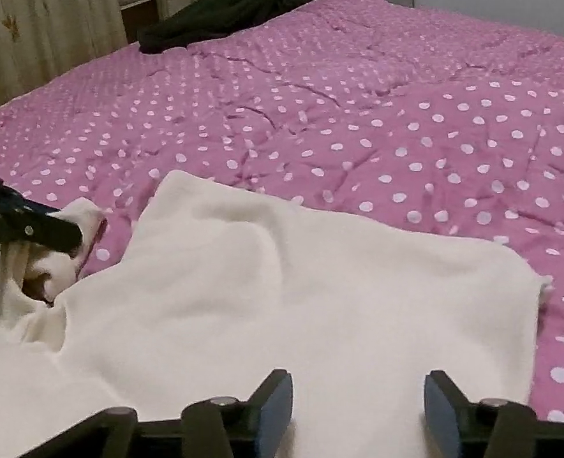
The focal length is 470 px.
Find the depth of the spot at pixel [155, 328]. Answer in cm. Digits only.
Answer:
24.4
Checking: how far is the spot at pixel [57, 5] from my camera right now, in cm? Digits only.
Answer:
168.2
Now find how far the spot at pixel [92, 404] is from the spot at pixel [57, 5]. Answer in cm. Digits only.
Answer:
201.6
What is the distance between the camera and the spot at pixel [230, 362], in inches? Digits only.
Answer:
8.6
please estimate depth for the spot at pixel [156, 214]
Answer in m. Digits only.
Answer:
0.328
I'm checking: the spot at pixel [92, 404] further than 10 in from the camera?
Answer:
no
